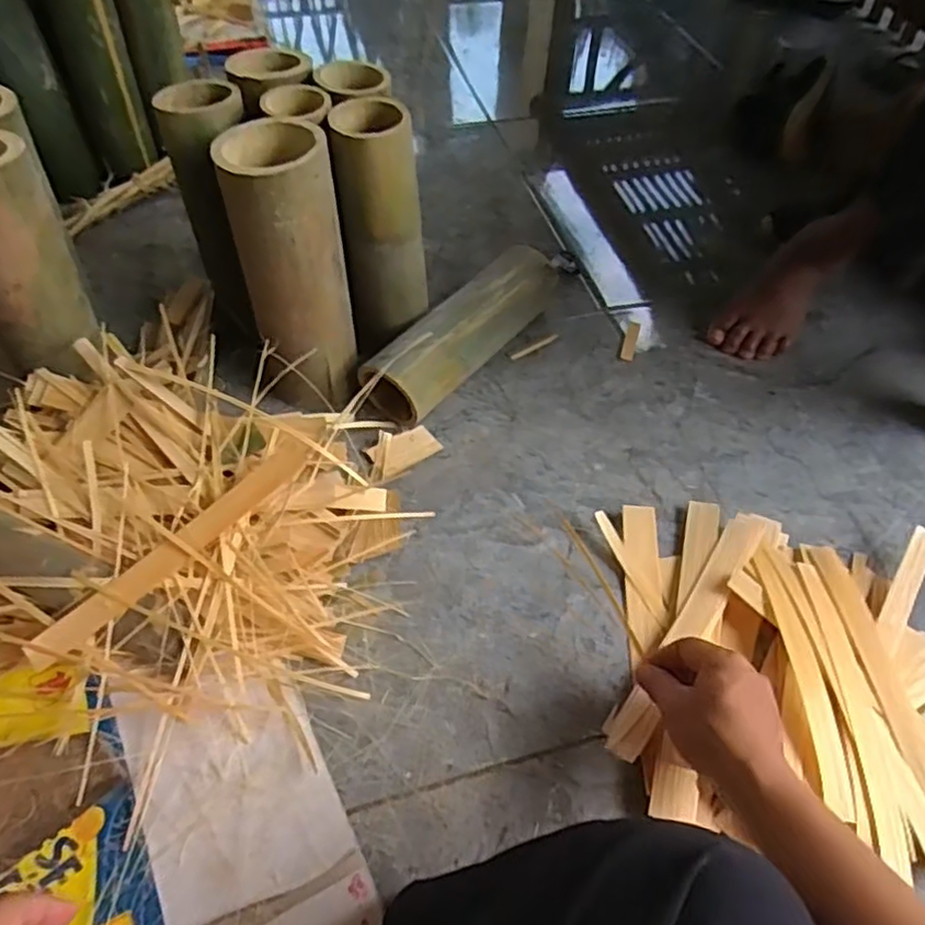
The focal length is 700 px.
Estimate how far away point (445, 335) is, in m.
0.773
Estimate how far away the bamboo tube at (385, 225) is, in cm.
73.7
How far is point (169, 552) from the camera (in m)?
0.590
